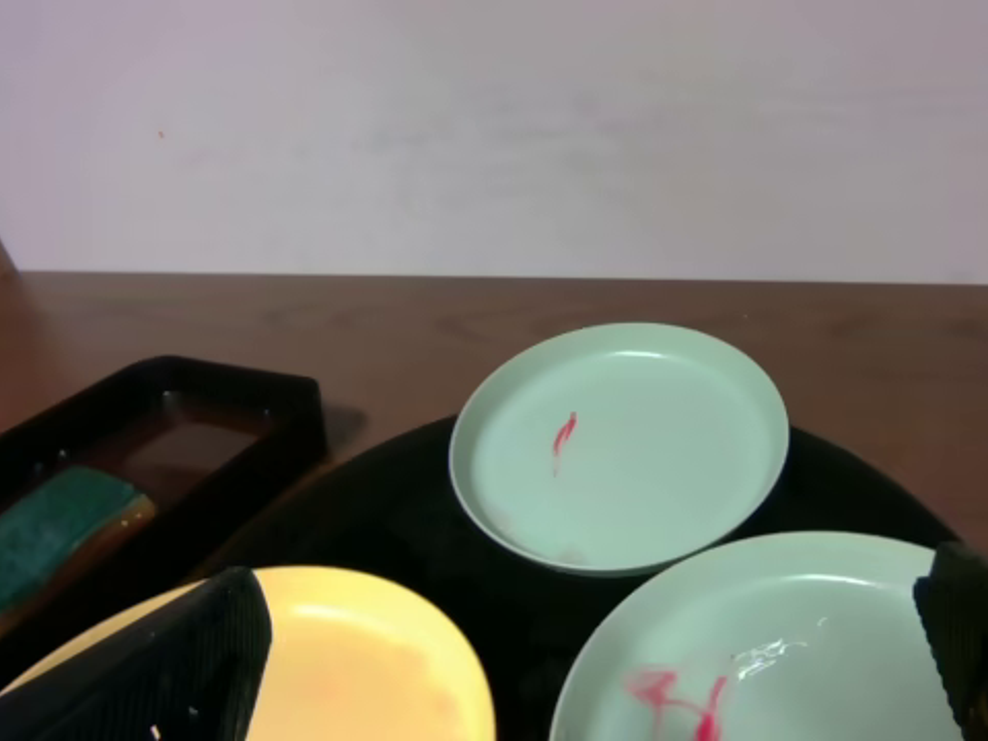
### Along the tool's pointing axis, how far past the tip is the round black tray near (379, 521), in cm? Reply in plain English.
That'd be 22.4 centimeters.

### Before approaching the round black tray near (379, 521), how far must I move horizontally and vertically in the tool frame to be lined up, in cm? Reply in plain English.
The gripper should go 10.9 centimeters to the left and 15.7 centimeters down.

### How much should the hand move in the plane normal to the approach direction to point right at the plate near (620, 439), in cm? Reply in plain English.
Aligning the claw with the plate near (620, 439) in the tool frame takes 2.4 centimeters to the right and 12.6 centimeters down.

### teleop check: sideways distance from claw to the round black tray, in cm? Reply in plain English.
I'd say 10.9 centimeters to the left.

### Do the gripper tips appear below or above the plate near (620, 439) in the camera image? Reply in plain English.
The gripper tips appear below the plate near (620, 439) in the camera image.

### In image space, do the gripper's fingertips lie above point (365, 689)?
Yes.

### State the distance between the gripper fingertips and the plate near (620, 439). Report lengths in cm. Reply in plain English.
I'd put it at 29.1 centimeters.

